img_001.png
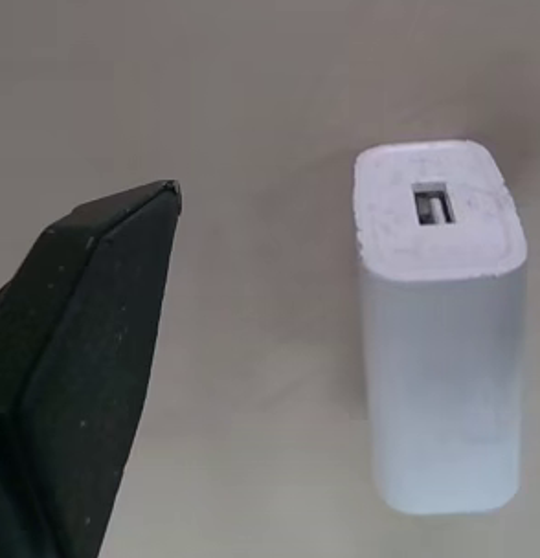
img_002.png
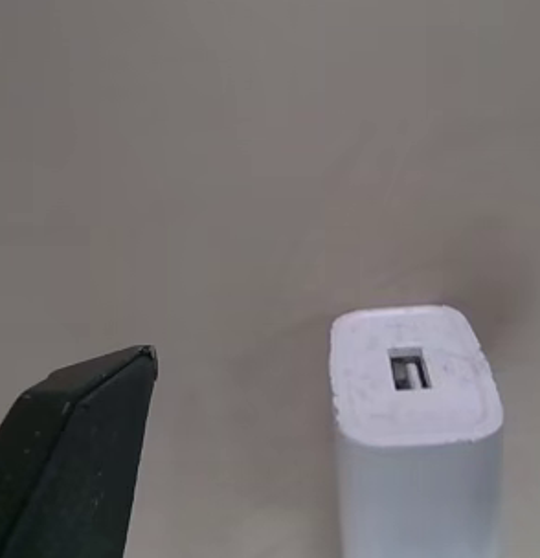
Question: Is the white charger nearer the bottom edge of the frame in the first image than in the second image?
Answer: no

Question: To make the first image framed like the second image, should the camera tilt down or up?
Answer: up

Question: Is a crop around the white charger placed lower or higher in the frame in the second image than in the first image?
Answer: lower

